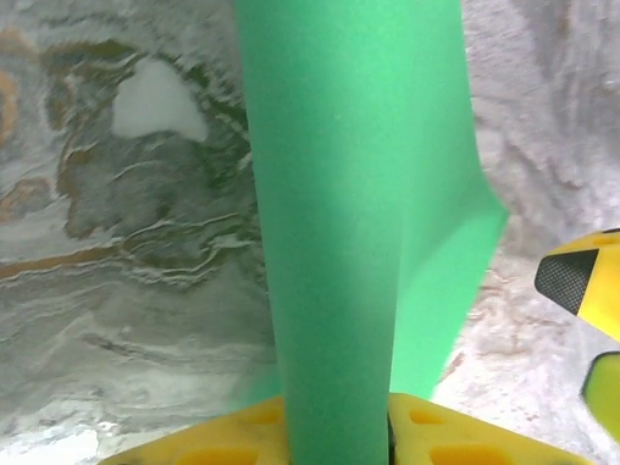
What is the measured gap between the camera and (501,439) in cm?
6.8

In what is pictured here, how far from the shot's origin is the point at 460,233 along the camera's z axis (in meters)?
0.18

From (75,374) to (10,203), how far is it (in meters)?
0.04

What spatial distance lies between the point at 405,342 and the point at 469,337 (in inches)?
2.00

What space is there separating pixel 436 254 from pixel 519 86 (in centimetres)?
8.9

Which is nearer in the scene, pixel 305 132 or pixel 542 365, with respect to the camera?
pixel 305 132

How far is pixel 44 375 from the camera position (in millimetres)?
102

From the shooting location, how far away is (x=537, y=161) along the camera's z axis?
0.713 ft

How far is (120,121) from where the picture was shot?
106 mm

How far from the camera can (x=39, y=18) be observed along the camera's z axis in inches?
3.74

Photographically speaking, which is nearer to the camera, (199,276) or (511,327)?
(199,276)

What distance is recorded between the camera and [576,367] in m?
0.27

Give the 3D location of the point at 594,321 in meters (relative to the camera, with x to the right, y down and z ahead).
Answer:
(0.116, 0.036, 0.188)

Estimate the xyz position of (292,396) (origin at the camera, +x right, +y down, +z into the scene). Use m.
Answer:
(-0.002, 0.020, 0.059)

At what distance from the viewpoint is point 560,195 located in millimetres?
236

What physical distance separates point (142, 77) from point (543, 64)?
7.14 inches

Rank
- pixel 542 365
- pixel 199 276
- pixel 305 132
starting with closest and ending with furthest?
pixel 305 132 < pixel 199 276 < pixel 542 365
